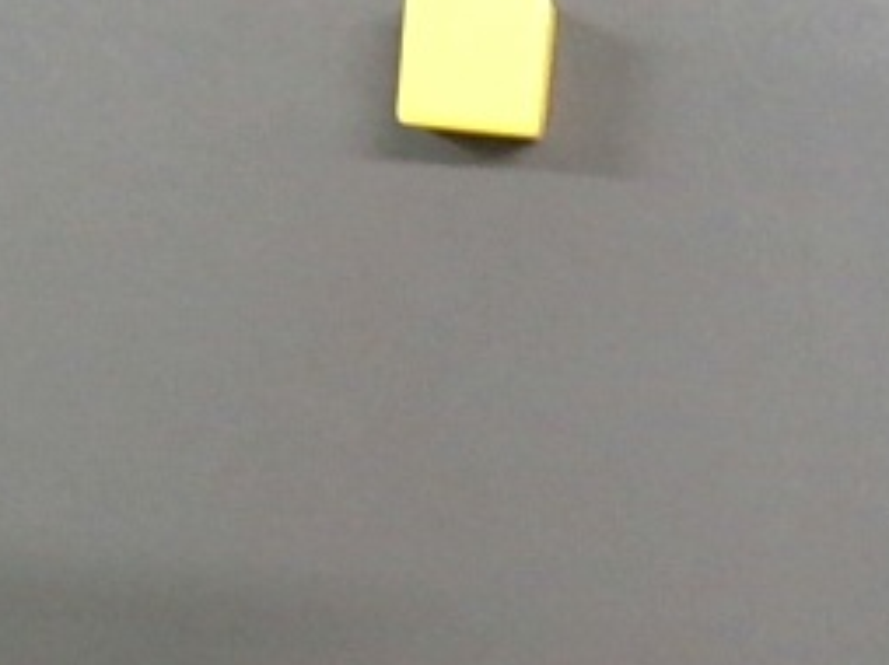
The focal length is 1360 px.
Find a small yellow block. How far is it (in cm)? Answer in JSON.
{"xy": [481, 40], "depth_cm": 46.7}
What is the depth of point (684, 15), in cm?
50.9
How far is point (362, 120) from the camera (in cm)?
52.2
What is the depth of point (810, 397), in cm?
53.3
